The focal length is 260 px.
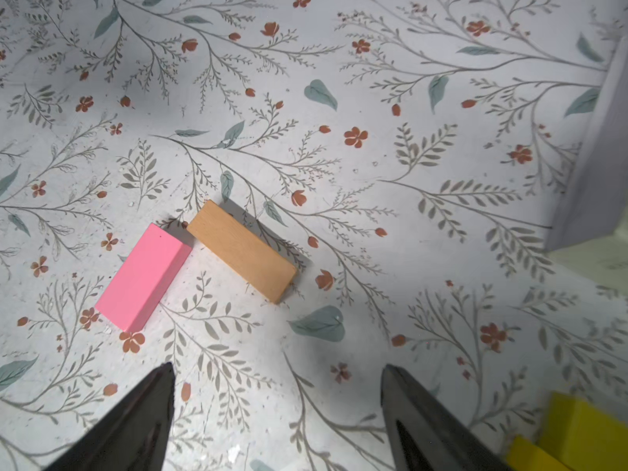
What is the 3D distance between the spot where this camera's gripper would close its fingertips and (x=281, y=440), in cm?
7.7

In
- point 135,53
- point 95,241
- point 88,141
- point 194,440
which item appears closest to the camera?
point 194,440

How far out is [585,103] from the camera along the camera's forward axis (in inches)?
8.13

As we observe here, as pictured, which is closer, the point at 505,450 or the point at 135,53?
the point at 505,450

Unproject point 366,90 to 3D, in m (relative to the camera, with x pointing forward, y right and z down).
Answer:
(0.211, 0.040, -0.106)

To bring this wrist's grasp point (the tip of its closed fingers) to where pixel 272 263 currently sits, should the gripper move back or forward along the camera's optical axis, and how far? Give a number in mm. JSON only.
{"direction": "forward", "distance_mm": 64}

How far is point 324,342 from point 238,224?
86mm

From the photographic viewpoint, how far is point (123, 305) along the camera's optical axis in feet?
0.491

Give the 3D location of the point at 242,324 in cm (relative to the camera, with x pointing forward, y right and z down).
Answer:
(16.2, -4.6, 5.2)

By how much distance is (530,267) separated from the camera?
175 millimetres

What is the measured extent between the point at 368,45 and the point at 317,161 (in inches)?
4.28

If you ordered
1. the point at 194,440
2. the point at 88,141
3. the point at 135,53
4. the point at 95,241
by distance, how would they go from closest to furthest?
the point at 194,440 → the point at 95,241 → the point at 88,141 → the point at 135,53

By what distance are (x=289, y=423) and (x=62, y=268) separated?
0.608 feet

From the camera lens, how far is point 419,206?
7.29 inches

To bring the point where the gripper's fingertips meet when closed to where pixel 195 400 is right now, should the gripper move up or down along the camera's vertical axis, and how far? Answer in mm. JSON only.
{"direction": "down", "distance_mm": 42}

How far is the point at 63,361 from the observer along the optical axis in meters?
0.153

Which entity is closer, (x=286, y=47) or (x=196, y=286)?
(x=196, y=286)

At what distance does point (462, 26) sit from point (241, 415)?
310mm

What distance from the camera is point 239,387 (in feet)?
0.501

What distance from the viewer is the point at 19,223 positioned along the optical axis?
0.178 meters

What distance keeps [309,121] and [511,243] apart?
6.03 inches

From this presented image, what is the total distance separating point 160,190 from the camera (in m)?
0.187

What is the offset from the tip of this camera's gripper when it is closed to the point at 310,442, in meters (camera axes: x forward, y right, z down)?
(0.052, 0.009, 0.057)

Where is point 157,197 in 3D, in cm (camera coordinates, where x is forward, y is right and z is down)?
(18.5, -11.9, -2.7)

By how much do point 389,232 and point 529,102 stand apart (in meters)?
0.137

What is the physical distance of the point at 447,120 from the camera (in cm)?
20.3
